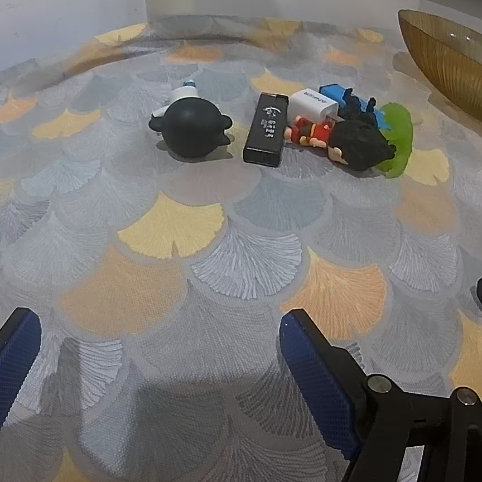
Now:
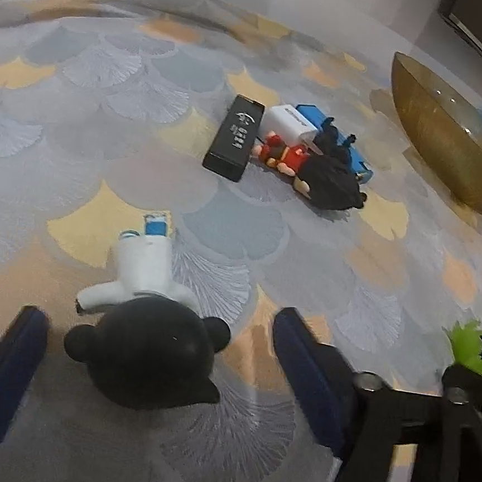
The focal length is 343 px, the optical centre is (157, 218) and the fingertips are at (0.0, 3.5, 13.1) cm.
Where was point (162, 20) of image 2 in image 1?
[183, 47]
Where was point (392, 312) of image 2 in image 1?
[447, 250]
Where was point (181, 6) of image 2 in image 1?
[195, 30]
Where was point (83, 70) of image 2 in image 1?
[124, 107]
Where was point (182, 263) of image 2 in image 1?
[237, 242]
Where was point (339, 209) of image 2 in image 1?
[375, 166]
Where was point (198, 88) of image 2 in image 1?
[227, 98]
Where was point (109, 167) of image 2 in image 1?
[163, 180]
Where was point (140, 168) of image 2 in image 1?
[190, 175]
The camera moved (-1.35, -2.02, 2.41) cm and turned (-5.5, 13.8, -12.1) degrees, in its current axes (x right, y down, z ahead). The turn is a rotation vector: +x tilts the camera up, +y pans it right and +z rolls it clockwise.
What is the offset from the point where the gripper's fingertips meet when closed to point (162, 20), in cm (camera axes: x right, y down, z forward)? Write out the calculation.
Match in image 1: (183, 47)
Lens distortion: too large to triangulate
Depth ≈ 27.1 cm
Right of the camera ≈ 0.5 cm
Down from the camera ≈ -17.7 cm
Offset = (right, down, depth) - fingertips = (0.5, -17.7, 27.1) - (0.0, 3.5, 13.1) = (0.5, -21.2, 14.0) cm
Between the fingers? no
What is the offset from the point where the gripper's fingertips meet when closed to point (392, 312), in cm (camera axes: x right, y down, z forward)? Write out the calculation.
Match in image 1: (447, 250)
Lens distortion: too large to triangulate
Depth ≈ 15.7 cm
Right of the camera ≈ 13.5 cm
Down from the camera ≈ 5.4 cm
Offset = (right, down, depth) - fingertips = (13.5, 5.4, 15.7) - (0.0, 3.5, 13.1) = (13.5, 1.9, 2.6) cm
Between the fingers? no
